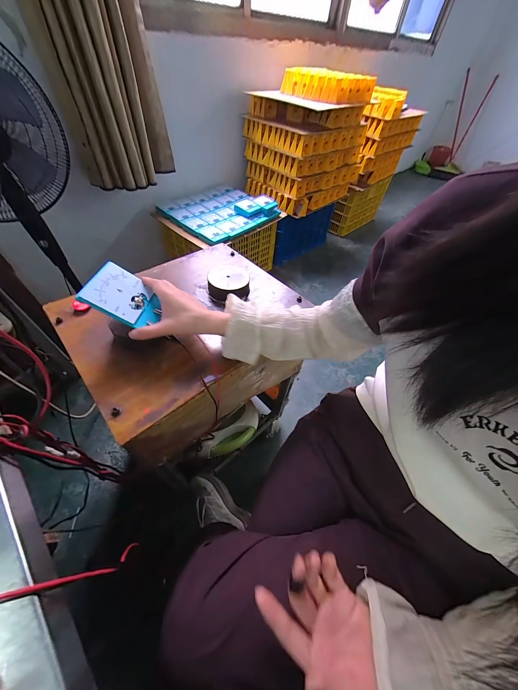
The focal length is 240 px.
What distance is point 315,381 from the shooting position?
3.724 ft

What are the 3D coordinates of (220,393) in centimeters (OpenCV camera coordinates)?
(-7.1, 9.0, 44.3)

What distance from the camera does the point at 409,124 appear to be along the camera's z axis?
1585 mm

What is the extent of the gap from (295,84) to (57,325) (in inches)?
60.16

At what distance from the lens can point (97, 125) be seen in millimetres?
844

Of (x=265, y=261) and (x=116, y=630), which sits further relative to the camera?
(x=265, y=261)

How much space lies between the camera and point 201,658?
0.814 feet

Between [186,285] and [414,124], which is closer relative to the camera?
[186,285]

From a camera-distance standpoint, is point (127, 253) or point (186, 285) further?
point (127, 253)

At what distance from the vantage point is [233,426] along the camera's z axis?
29.70 inches

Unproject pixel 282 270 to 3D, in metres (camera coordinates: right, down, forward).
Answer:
(0.166, -0.525, 1.684)

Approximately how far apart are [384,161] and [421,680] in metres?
2.313

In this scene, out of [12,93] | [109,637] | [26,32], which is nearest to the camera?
[109,637]

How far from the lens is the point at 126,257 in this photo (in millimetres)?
1397

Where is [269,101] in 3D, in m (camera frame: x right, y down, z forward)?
(0.052, -1.192, 1.176)

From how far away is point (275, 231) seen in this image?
1.423 meters

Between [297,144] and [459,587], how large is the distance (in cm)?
151.8

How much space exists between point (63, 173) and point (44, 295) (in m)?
0.632

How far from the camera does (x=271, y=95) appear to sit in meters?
1.097

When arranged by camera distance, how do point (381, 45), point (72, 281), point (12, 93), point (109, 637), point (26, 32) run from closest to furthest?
point (109, 637) → point (12, 93) → point (26, 32) → point (72, 281) → point (381, 45)

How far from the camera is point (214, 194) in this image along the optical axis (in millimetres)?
1341

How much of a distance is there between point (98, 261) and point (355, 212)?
1814 mm

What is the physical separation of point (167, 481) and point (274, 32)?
75.64 inches
